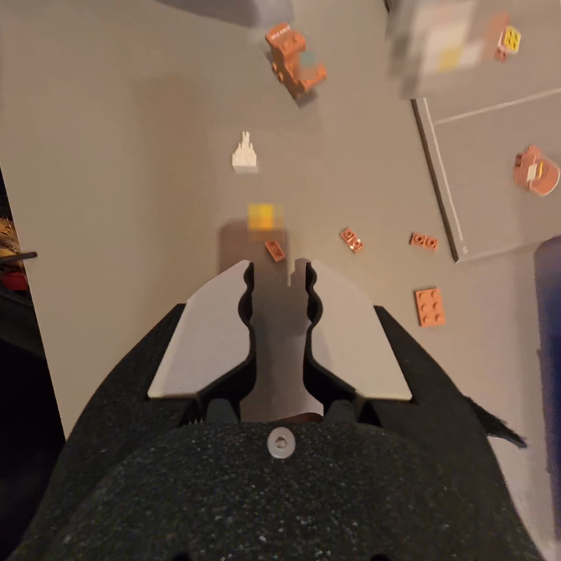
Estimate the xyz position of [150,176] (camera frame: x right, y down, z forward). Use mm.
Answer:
(-93, -75, 169)

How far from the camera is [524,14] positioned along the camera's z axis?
0.16 metres

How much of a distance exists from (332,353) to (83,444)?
65mm

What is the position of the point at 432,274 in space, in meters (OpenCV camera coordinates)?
(0.104, -0.004, 0.161)

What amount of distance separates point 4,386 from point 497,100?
1.267 ft

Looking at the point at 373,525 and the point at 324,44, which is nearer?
the point at 373,525

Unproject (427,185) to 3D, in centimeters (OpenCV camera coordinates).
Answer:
(10.1, -6.5, 16.2)

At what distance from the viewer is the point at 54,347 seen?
169mm

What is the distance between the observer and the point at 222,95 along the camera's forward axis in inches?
6.61

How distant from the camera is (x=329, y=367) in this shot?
0.230ft

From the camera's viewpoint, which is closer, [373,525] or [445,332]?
[373,525]

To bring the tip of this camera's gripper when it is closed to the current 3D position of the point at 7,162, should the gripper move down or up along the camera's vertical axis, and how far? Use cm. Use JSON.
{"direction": "up", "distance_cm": 7.7}

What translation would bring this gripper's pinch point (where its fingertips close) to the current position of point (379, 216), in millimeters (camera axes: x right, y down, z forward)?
(68, -35, 19)

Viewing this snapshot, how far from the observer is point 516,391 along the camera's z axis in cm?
15.7

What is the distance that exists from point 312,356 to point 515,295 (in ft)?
0.56

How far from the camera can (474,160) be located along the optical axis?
158mm

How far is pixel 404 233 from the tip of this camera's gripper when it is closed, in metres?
0.09

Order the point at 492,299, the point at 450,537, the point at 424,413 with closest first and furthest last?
the point at 450,537 → the point at 424,413 → the point at 492,299

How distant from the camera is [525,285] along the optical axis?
0.16m

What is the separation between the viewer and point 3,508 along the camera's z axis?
0.16m

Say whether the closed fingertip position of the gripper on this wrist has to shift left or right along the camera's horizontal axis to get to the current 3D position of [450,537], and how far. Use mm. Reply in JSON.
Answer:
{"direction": "right", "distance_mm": 28}

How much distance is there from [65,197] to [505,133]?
12.15 inches

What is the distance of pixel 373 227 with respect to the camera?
0.534 feet

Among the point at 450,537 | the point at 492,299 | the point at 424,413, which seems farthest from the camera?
the point at 492,299

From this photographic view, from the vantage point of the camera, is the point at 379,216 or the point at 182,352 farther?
the point at 379,216

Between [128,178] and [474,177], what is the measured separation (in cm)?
24.0

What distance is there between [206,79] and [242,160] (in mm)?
69
